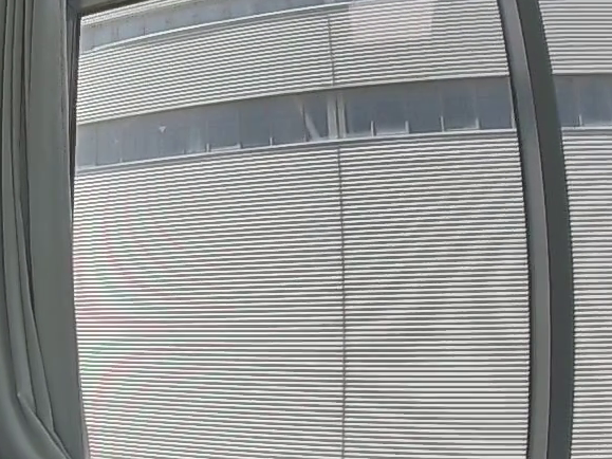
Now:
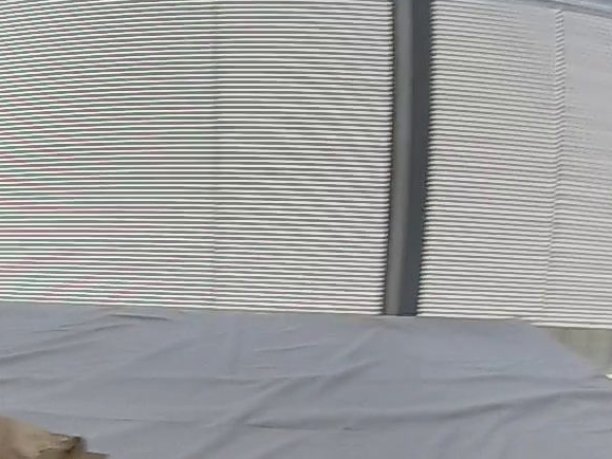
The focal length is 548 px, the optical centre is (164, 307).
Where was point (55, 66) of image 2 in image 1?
[183, 244]
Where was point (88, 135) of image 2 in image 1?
[216, 314]
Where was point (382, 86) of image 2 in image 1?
[510, 235]
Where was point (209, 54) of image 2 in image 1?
[336, 228]
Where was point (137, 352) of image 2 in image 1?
out of view
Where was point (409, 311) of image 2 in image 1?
out of view
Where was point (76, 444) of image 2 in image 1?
out of view
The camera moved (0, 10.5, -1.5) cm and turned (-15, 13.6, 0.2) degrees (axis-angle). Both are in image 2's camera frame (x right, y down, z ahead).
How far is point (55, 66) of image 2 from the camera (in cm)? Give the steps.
Same point in image 1: (183, 244)
Lens distortion: too large to triangulate
Depth by eye ≈ 149.5 cm
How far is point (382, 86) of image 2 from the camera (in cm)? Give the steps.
Same point in image 1: (510, 235)
Lens distortion: too large to triangulate
Depth by eye ≈ 143.4 cm
